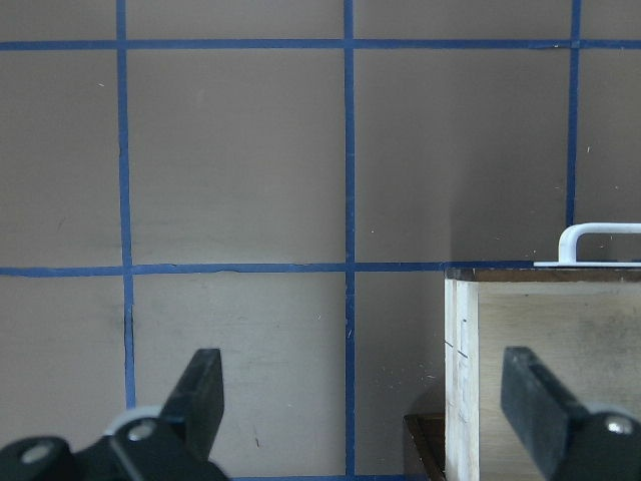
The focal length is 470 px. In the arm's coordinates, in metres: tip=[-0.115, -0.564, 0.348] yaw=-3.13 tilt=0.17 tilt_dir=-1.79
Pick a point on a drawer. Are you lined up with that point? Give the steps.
Drawer: pixel (575, 327)
Going straight down, the gripper lands at: (334, 262)
Error right in the image ≈ 0.201 m
Error up in the image ≈ -0.046 m
Image right, in the arm's axes = (cos(yaw), sin(yaw)) = (cos(-3.13), sin(-3.13)) = (-1.000, -0.012)
Image up, in the arm's axes = (-sin(yaw), cos(yaw)) = (0.012, -1.000)
Move = error right × image right + error up × image up = 0.201 × (-1.000, -0.012) + (-0.046) × (0.012, -1.000) = (-0.202, 0.044) m
Target = tip + move = (-0.115, -0.564) + (-0.202, 0.044) = (-0.317, -0.520) m
Distance to move = √((-0.202)² + 0.044²) = 0.207 m
Lined up (within 0.02 m)? 0.207 ≥ 0.02, so no
